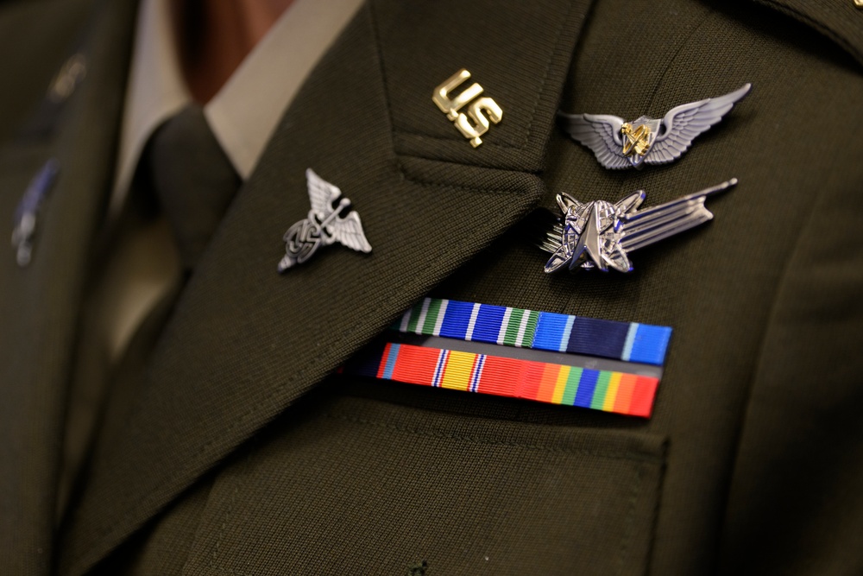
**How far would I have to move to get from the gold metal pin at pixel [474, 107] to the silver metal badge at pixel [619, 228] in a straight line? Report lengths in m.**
0.056 meters.

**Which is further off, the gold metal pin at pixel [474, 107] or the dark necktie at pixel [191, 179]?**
The dark necktie.

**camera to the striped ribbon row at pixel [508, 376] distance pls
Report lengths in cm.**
28.1 centimeters.

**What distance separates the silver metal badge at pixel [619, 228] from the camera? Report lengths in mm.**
276 millimeters.

